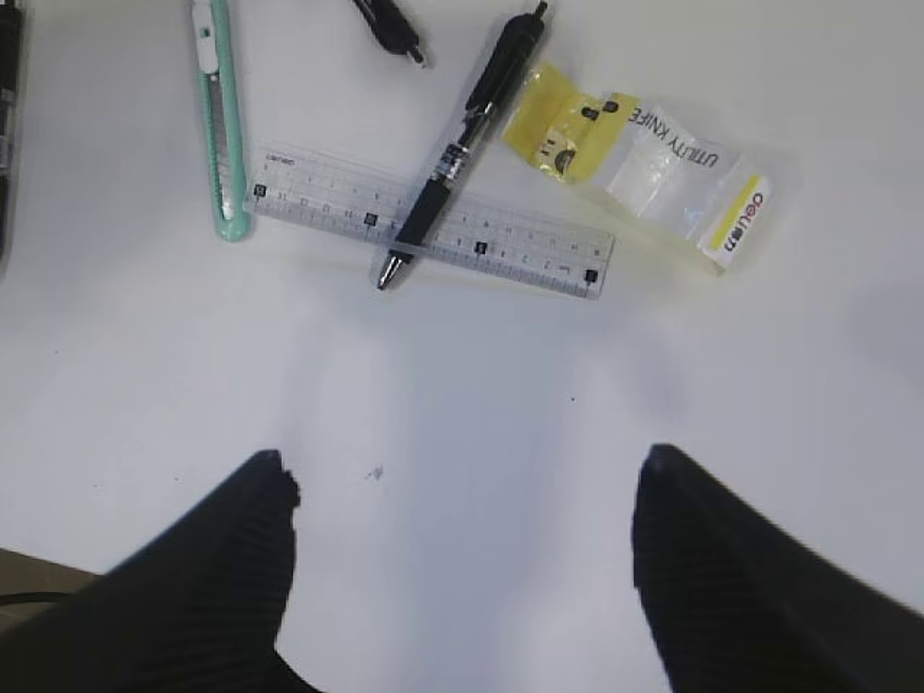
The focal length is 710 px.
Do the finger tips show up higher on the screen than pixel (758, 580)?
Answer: yes
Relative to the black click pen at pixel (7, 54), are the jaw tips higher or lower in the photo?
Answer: lower
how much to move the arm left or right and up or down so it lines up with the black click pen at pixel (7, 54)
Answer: 0.213 metres left / 0.048 metres up
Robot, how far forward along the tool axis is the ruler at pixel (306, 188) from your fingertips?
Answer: 0.210 metres
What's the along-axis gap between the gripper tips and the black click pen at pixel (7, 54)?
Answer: 0.276 metres
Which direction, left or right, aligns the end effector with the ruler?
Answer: left
